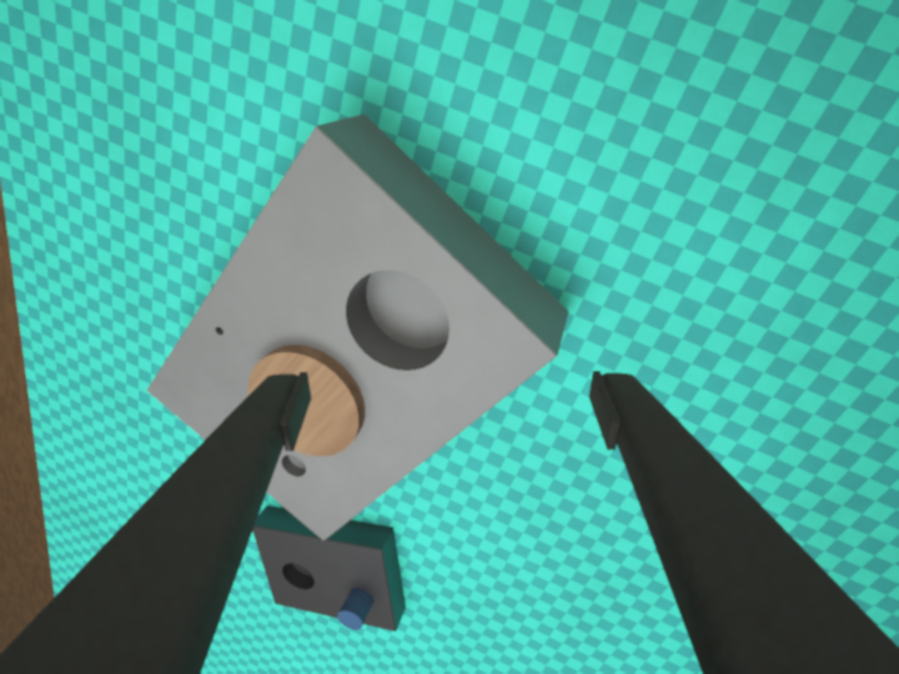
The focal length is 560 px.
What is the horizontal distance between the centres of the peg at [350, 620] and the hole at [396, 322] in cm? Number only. 20.9
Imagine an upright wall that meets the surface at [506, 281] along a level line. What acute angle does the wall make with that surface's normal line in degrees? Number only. 90
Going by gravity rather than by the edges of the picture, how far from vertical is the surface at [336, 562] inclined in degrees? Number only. 90
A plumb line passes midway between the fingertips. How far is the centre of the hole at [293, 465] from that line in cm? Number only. 16.9
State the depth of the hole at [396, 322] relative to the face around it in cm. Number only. 2.0
